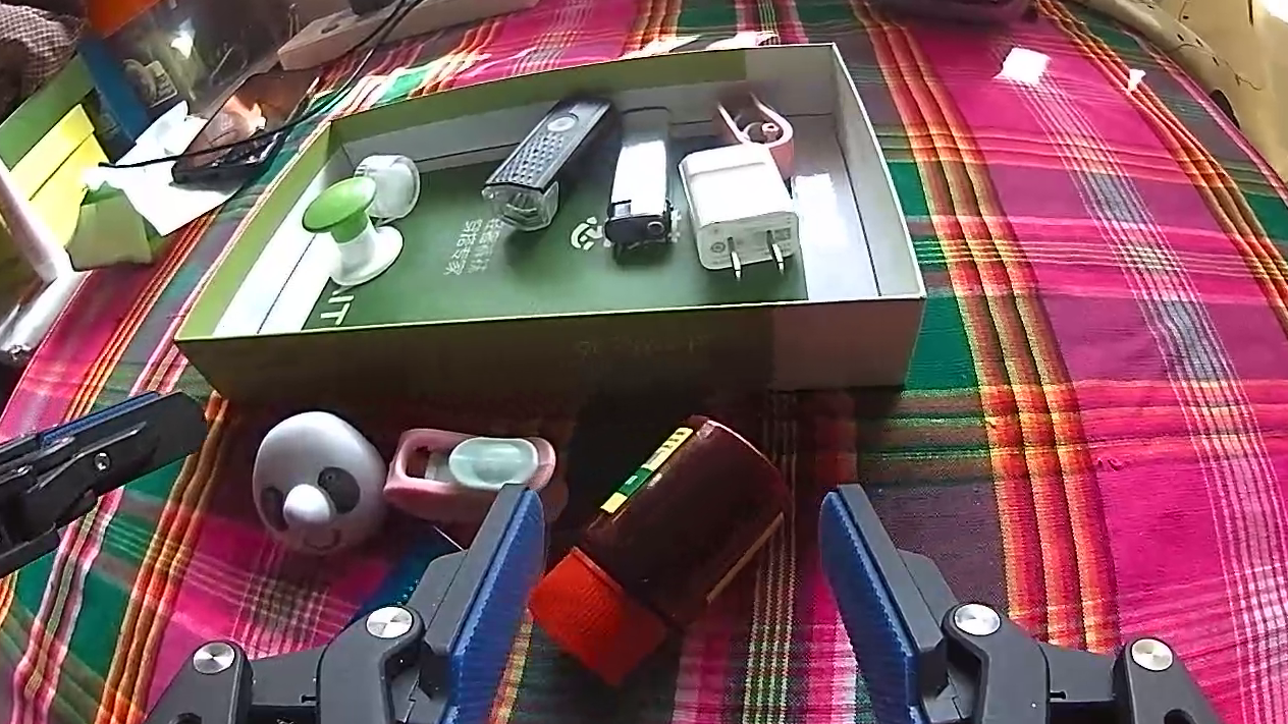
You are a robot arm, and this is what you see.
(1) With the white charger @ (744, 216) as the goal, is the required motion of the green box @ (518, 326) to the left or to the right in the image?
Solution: right
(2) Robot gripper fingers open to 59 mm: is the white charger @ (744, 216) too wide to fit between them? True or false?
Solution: false
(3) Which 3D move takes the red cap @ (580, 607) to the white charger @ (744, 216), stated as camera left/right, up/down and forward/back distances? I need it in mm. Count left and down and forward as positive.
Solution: [-40, -91, 75]
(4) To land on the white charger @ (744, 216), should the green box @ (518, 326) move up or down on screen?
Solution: up
